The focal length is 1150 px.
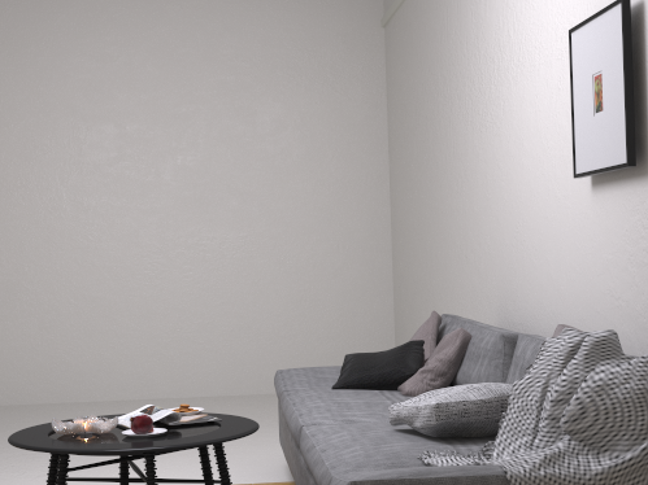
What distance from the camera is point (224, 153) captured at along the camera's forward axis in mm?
9172

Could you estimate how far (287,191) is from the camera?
9213mm

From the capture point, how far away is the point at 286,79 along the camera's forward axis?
9231 mm

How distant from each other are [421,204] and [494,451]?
4612 mm

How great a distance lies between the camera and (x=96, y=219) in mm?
9055

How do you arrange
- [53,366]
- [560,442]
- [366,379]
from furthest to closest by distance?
[53,366] → [366,379] → [560,442]

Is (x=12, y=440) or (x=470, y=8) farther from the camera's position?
(x=470, y=8)

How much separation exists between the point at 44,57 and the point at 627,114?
20.2 ft

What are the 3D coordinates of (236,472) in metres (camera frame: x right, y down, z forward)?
(-0.44, 1.17, 5.83)

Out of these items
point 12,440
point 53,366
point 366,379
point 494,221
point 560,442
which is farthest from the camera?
point 53,366

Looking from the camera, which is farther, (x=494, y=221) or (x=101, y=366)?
(x=101, y=366)

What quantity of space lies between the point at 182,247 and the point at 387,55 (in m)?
2.24

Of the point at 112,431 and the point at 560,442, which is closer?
the point at 560,442

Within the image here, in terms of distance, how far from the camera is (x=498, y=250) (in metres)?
5.94

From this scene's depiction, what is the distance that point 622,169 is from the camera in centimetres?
403

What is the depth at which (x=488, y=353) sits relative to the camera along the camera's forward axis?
15.3 feet

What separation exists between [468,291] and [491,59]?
1407 millimetres

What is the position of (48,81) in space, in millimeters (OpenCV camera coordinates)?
(-2174, -1275, 9038)

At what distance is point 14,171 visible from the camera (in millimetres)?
8996

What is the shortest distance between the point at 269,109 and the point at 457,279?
2916mm

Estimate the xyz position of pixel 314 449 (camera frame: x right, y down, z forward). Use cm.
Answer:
(-3, 71, 394)

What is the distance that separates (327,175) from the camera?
9.25 meters

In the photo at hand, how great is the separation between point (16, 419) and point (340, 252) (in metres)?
2.84
